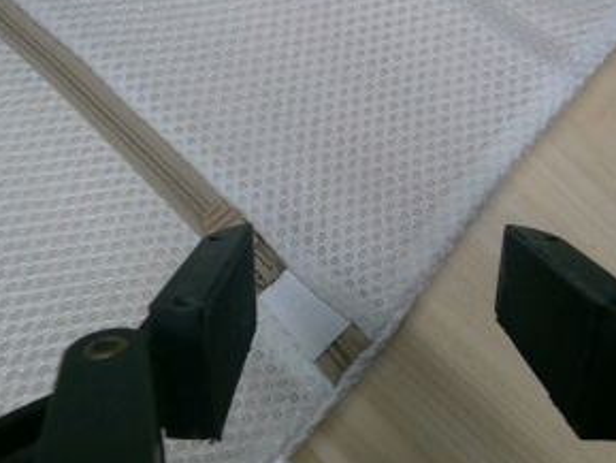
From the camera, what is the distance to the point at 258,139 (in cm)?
14.6

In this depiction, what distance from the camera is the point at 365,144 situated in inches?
5.71

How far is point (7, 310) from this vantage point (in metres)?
0.139

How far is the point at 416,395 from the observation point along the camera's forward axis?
13.0 cm

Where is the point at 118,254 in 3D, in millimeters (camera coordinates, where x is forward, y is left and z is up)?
(142, 56, -7)

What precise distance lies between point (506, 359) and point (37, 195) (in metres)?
0.149

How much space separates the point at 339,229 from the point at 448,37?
75 millimetres

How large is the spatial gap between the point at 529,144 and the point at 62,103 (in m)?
0.150

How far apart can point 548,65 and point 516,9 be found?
0.90 inches

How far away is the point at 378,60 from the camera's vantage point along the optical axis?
0.150m

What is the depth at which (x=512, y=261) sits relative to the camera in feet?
0.297

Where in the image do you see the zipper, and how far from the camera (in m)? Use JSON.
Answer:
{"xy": [101, 112], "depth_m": 0.151}

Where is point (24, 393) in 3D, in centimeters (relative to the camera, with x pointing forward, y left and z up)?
(12.5, 7.3, -4.2)

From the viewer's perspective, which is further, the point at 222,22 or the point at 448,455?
the point at 222,22

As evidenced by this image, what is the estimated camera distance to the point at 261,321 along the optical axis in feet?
0.446

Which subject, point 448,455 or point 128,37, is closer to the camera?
point 448,455

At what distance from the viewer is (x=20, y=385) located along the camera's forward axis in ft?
0.418
